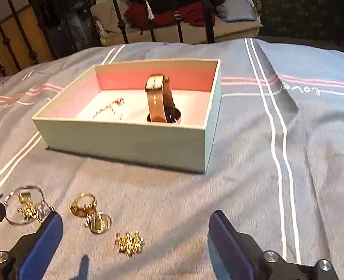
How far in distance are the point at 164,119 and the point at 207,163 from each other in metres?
0.069

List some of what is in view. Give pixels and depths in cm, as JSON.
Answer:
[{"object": "stud", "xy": [129, 242], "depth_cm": 13.9}, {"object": "striped bedsheet", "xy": [308, 173], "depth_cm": 17.3}]

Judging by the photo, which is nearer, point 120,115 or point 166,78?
point 166,78

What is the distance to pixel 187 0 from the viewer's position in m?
1.250

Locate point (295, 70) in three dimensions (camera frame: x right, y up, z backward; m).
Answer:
(0.216, 0.119, -0.307)

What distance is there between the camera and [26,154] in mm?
234

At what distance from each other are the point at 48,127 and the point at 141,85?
15.7 centimetres

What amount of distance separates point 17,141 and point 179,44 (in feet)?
1.277

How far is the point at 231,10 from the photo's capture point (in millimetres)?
1203

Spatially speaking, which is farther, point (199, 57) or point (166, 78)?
point (199, 57)

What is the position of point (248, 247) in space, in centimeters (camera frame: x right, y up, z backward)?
(3.4, -4.3, -7.7)

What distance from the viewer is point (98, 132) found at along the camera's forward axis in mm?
193

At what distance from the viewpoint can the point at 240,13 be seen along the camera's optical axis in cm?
117.9

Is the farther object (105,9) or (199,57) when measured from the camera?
(105,9)

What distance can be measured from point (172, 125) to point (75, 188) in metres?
0.110

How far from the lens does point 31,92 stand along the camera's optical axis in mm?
377

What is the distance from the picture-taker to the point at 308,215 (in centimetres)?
14.0

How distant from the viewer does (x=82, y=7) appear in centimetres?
177.0
